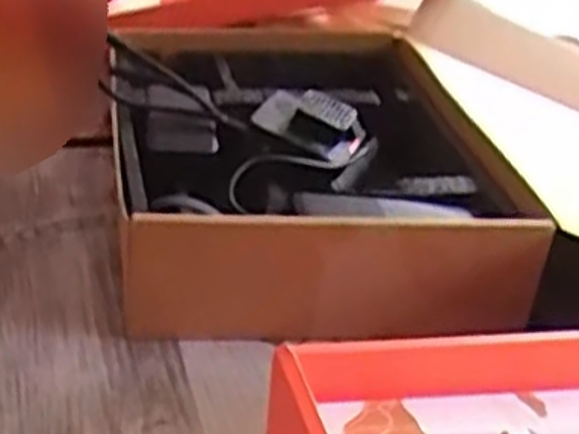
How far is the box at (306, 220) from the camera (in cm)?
75.6
